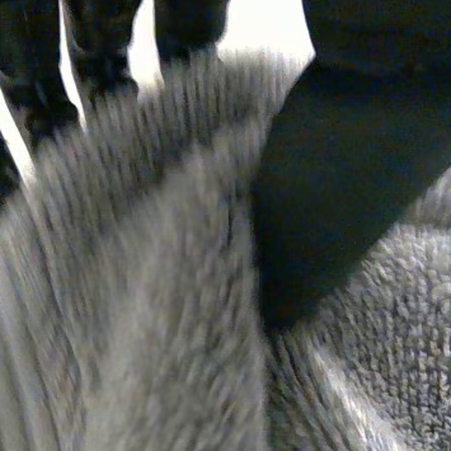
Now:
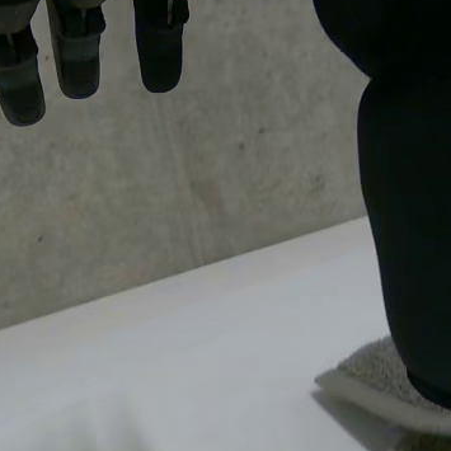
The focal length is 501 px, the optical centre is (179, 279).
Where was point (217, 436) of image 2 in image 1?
out of view
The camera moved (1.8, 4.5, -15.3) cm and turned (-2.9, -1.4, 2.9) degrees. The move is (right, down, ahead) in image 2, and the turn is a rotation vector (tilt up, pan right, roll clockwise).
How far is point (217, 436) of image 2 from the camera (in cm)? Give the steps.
Match in image 1: out of view, so can't triangulate
Depth ≈ 29.2 cm
